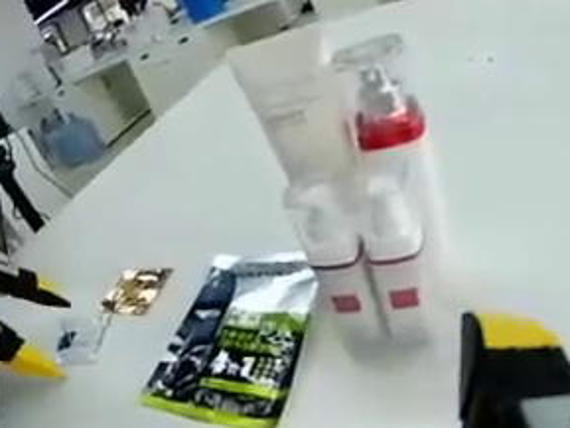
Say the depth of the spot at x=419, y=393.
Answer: 21.3 cm
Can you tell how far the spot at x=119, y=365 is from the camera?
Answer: 31.2 cm
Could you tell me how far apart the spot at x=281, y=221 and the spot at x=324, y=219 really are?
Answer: 20.5 cm
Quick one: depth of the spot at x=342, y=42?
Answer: 85.0 cm
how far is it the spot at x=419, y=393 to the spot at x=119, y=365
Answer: 23.4 cm
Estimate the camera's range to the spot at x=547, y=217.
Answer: 26.6 cm
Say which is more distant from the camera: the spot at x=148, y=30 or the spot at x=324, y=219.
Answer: the spot at x=148, y=30
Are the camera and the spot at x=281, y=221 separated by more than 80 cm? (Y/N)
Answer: N
